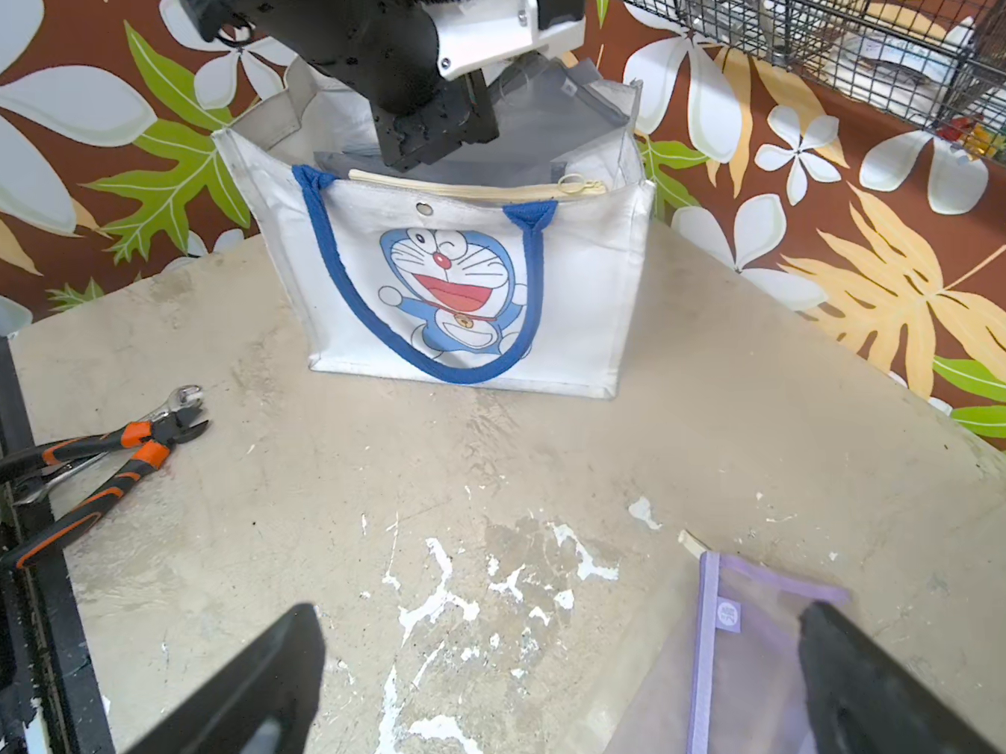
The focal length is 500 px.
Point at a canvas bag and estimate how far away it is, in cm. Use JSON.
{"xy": [444, 315], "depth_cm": 47.1}
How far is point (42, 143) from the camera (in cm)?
50.2
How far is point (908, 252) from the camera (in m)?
0.511
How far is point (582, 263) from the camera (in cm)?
39.9
